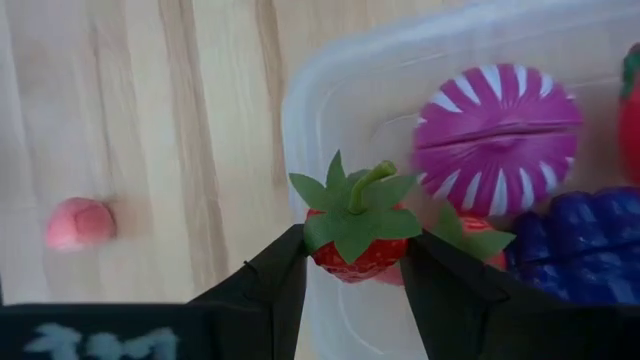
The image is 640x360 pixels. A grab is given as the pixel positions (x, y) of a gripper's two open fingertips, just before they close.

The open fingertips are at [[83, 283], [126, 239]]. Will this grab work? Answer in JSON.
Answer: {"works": false, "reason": "slips"}

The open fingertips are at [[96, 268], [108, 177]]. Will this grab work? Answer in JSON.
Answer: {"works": true}

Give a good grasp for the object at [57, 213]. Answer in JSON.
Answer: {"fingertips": [[82, 167], [104, 275]]}

